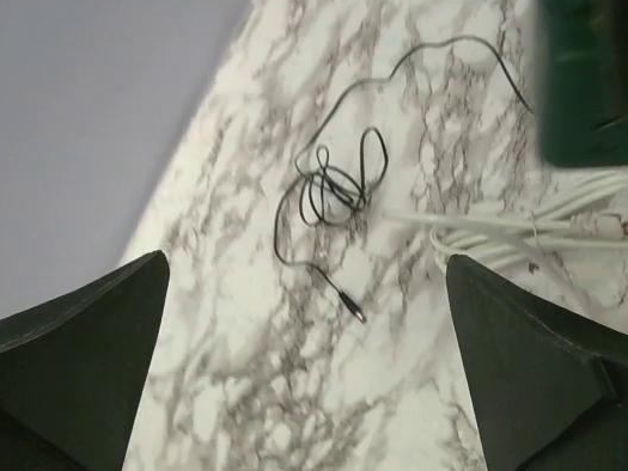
[request] Side of the cube near x=613, y=92 with respect to the end effector: left or right?
[reply] right
[request] From where this photo was taken, how far away is the cube near x=613, y=92, in meters? Digits only.
[reply] 0.146
[request] For the small barrel plug near x=355, y=313, what's the left/right correction for the gripper, in meters? Digits only. Count left as positive.
[reply] -0.032
[request] Still short of the small barrel plug near x=355, y=313 after the jaws advance 0.09 m straight ahead?
[reply] Yep.
